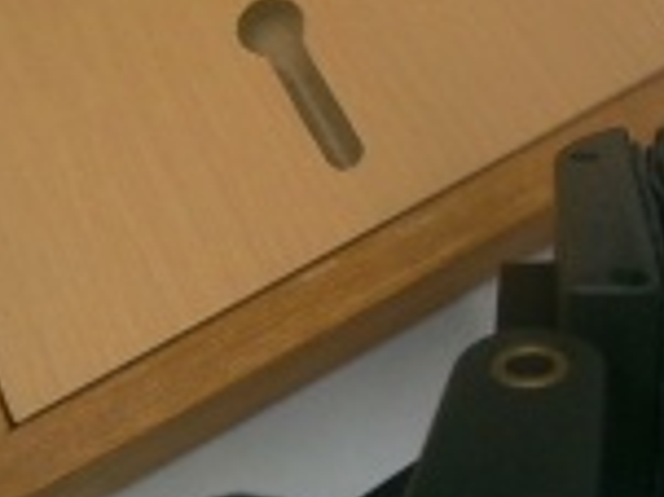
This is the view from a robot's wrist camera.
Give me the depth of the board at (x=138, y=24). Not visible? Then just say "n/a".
14.7 centimeters

